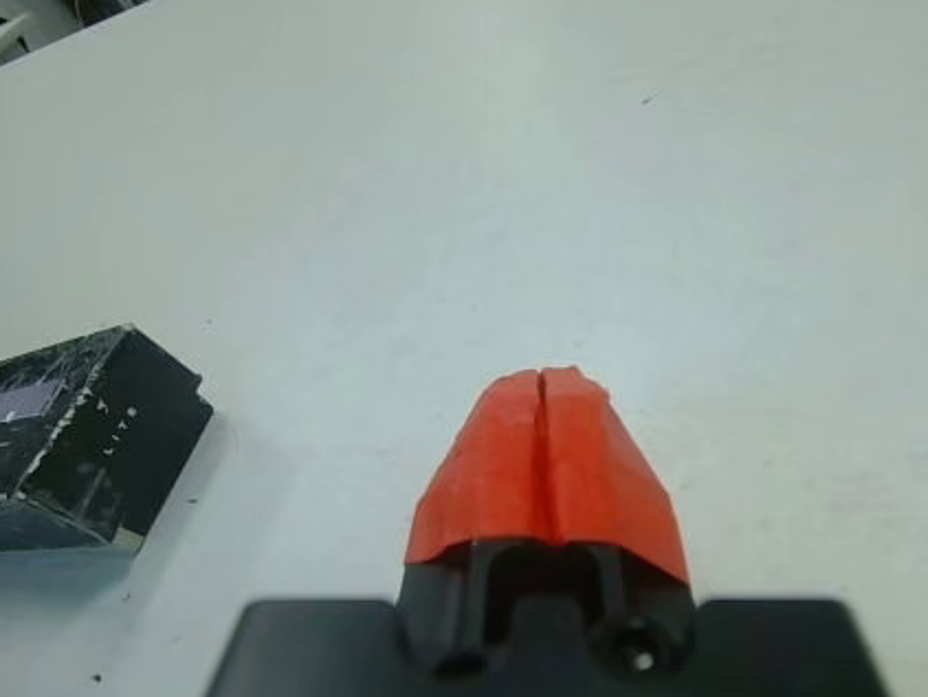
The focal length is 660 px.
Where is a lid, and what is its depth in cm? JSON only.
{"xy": [23, 436], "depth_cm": 16.6}
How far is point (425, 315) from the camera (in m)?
0.196
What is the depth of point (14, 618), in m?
0.177
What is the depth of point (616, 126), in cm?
22.6
